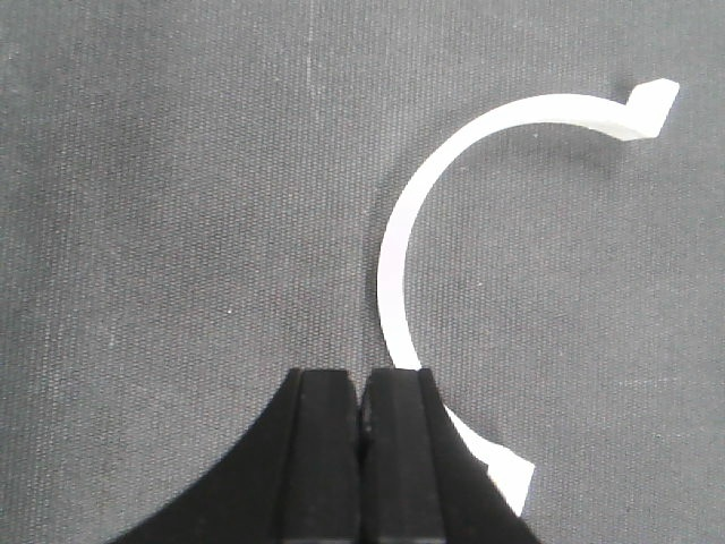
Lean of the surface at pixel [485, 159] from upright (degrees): 90
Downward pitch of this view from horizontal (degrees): 81
